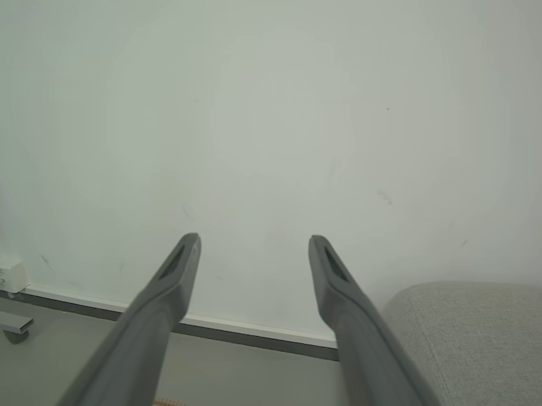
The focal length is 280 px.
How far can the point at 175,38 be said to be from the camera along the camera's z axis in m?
0.529

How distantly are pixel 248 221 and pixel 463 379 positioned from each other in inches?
17.69

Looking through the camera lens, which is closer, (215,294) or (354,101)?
(354,101)

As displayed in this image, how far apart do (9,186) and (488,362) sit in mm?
1069

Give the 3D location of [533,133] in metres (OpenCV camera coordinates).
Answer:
(0.441, -0.118, 0.478)

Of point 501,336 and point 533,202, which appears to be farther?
point 533,202

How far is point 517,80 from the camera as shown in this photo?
46.0 cm

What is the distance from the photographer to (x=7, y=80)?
2.013 ft

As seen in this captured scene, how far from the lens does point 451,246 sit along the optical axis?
55.6 centimetres

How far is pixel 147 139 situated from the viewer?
598mm

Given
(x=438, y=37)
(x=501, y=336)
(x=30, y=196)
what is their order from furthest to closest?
(x=30, y=196) > (x=438, y=37) > (x=501, y=336)

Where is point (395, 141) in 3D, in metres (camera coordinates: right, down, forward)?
(0.223, -0.112, 0.519)

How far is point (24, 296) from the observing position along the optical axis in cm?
80.7

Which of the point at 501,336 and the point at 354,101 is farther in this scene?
the point at 354,101

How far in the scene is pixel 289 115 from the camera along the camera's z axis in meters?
0.536

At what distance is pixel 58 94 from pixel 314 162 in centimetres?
59.1

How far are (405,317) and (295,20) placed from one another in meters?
0.515

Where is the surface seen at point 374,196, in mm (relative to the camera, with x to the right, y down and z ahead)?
(200, -13, 554)

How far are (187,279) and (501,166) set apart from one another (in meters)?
0.607

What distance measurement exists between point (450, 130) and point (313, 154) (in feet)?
0.782

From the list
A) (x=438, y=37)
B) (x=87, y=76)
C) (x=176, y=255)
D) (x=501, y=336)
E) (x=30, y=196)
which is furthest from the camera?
(x=30, y=196)

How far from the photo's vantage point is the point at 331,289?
79 millimetres

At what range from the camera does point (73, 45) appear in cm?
56.4
